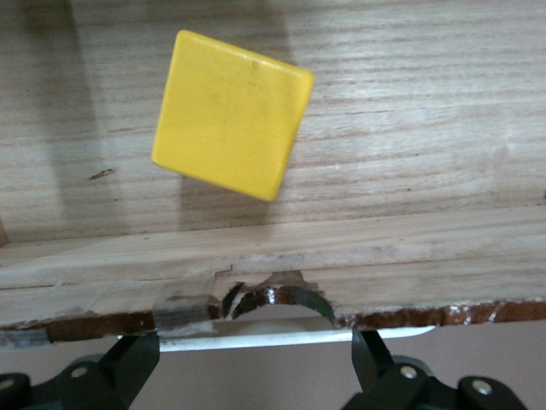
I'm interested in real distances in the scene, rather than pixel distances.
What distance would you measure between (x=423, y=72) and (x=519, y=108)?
0.173 ft

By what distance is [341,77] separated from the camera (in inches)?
6.34

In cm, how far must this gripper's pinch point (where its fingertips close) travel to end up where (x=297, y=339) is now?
2.4

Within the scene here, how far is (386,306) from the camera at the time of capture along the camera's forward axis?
0.12 meters

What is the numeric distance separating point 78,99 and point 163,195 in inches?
2.46

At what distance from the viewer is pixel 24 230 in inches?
7.10

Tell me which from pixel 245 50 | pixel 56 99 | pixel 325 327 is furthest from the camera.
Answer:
pixel 56 99

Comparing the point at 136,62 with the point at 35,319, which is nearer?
the point at 35,319

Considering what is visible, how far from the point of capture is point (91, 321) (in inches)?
4.65

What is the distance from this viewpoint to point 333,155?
170 millimetres

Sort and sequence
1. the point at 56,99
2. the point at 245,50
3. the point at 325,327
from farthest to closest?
1. the point at 56,99
2. the point at 325,327
3. the point at 245,50

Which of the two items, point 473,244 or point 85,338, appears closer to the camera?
point 85,338

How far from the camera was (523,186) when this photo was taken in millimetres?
174

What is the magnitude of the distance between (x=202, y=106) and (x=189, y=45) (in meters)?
0.02

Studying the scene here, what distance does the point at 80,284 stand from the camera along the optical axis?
140mm

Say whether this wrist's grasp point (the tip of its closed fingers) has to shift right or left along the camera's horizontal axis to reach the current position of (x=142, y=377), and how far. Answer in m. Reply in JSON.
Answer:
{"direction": "left", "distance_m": 0.044}

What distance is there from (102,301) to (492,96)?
0.657ft

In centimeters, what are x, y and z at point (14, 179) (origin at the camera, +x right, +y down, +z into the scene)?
(-13.9, -1.5, 17.4)

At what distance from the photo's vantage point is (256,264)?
14.3cm

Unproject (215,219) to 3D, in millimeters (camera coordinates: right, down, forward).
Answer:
(-32, 6, 178)

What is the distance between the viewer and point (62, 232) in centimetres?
18.0

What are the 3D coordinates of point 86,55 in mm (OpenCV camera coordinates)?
(-92, -74, 159)

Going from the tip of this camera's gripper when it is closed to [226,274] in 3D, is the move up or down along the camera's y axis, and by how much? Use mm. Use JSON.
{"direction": "up", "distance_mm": 35}

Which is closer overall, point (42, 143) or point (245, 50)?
point (245, 50)

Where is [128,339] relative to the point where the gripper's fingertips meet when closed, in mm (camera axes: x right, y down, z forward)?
(-47, -11, -36)

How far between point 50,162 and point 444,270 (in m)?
0.20

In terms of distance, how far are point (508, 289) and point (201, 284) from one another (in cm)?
11.4
